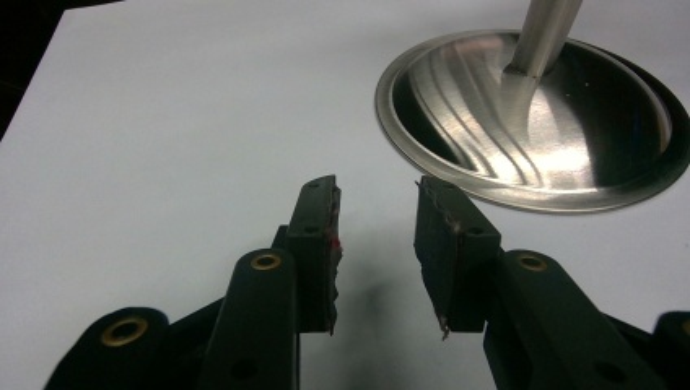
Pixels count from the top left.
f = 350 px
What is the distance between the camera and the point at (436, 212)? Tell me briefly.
The depth is 8.1 cm.
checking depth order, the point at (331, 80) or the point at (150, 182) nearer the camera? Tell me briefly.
I'd say the point at (150, 182).
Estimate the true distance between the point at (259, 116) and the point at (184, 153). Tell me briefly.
About 4.2 cm.
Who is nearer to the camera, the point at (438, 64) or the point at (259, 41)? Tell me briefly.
That would be the point at (438, 64).
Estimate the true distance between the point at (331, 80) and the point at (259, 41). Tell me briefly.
~7.3 cm
